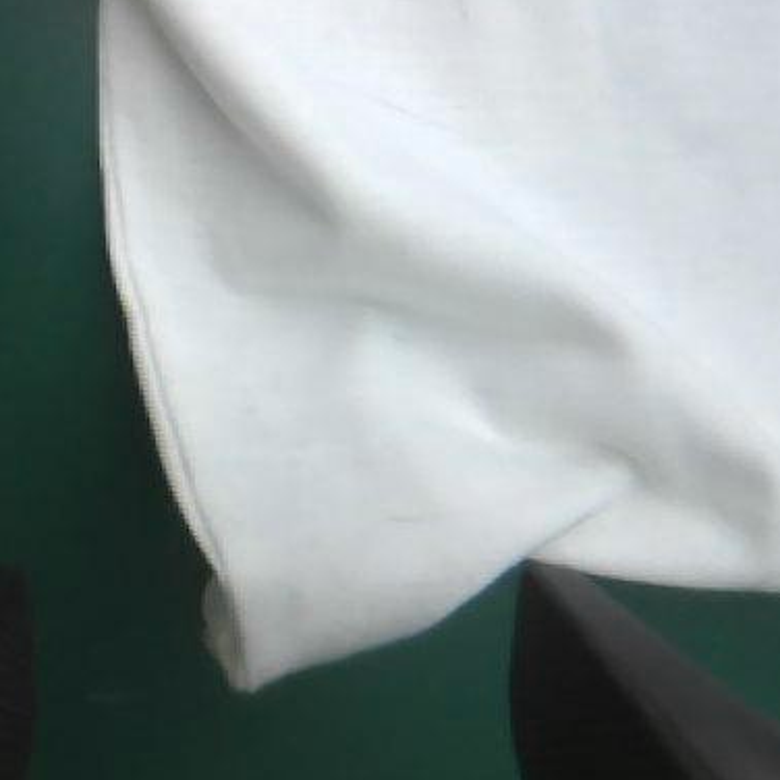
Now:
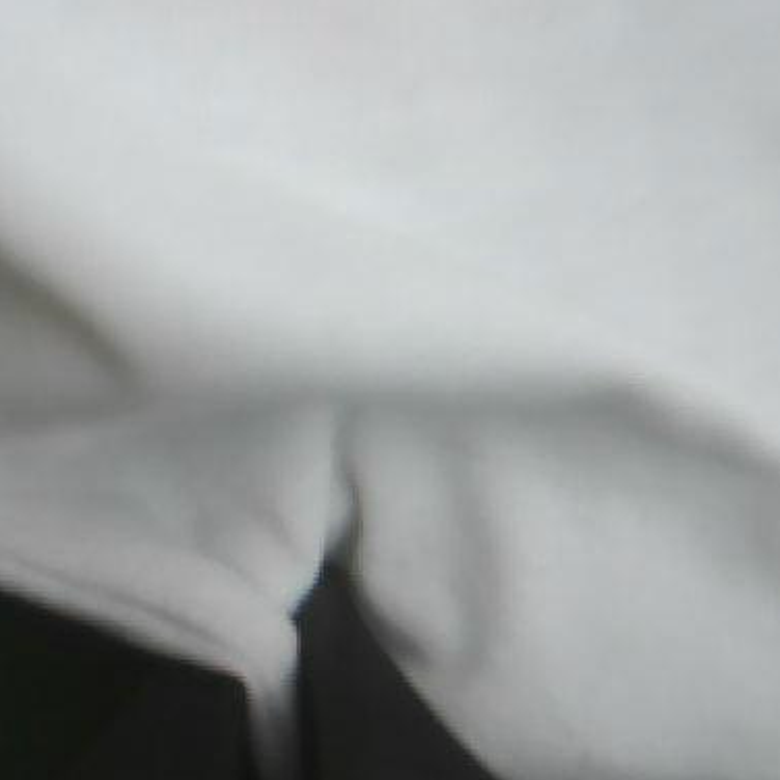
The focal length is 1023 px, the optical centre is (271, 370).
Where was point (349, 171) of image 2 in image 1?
[454, 130]
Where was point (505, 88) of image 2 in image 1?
[545, 94]
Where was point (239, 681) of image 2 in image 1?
on the gripper
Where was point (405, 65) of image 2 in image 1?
[490, 75]
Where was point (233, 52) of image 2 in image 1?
[396, 58]
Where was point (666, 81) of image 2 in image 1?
[636, 101]
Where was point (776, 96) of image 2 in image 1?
[699, 115]
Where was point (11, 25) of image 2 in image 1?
[280, 30]
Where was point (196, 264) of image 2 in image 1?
[369, 166]
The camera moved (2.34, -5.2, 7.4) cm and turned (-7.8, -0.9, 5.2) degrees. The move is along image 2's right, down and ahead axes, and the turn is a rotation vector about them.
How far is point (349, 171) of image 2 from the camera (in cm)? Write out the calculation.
In image 1: (454, 130)
Lens distortion: small
Without the rotation = (454, 130) rotated by (7.8, 0.9, -5.2) degrees = (449, -41)
Shift in y = -41 - 171 = -212 px
Pixels from centre = -41 - 370 = -411 px
Depth = (focal length · move down - pixels from centre · move ahead) / shift = (1023 · (-5.2) - (-411) · 7.4) / (-212) = (-5319.6 - (-3041.4)) / (-212) = -2278.2 / (-212) = 10.7 cm
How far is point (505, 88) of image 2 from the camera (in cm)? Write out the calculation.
In image 1: (545, 94)
Lens distortion: small
Without the rotation = (545, 94) rotated by (7.8, 0.9, -5.2) degrees = (542, -90)
Shift in y = -90 - 88 = -178 px
Pixels from centre = -90 - 370 = -460 px
Depth = (focal length · move down - pixels from centre · move ahead) / shift = (1023 · (-5.2) - (-460) · 7.4) / (-178) = (-5319.6 - (-3404)) / (-178) = -1915.6 / (-178) = 10.8 cm
